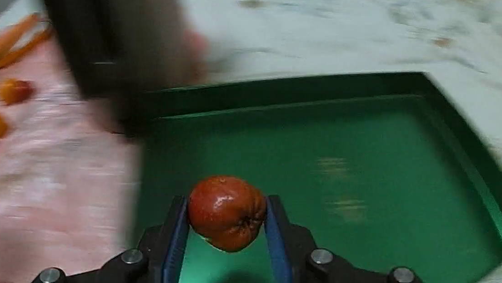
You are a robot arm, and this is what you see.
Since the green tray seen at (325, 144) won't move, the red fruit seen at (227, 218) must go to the right in the image to meet it.
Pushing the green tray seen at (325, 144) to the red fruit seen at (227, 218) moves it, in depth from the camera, closer
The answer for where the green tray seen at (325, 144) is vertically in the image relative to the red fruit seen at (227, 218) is up.
